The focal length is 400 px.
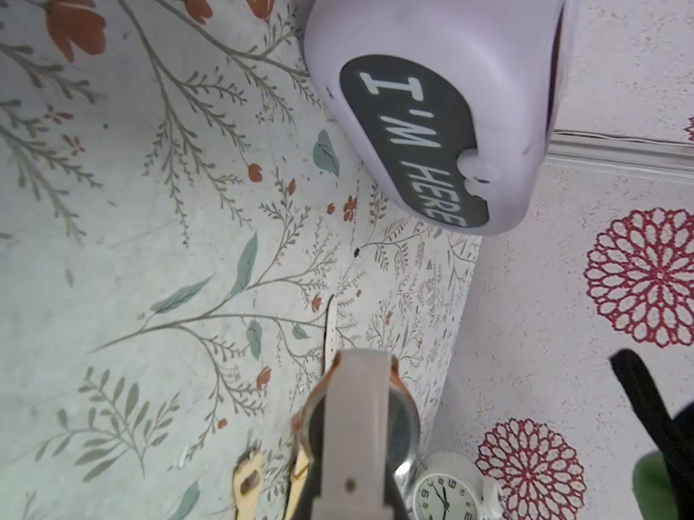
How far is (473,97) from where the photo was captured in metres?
0.148

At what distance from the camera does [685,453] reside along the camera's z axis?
0.485ft

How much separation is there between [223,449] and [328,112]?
0.171m

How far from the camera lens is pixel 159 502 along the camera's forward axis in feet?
0.572

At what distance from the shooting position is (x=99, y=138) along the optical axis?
0.120 m

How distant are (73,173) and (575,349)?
2.403ft

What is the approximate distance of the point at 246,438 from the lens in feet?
0.714

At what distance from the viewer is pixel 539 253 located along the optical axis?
695 millimetres

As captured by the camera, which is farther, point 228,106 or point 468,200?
point 468,200

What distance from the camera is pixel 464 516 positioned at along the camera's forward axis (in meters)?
0.576

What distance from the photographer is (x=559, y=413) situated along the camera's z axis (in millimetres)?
660

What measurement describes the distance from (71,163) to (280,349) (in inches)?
5.45

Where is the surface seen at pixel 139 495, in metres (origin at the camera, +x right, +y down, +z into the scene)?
(-0.083, 0.088, 0.165)

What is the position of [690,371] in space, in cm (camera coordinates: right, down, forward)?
(52.2, 15.7, 58.9)

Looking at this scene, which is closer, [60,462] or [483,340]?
[60,462]

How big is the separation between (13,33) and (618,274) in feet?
2.496

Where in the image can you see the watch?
(352, 456)

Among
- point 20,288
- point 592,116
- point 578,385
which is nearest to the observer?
point 20,288
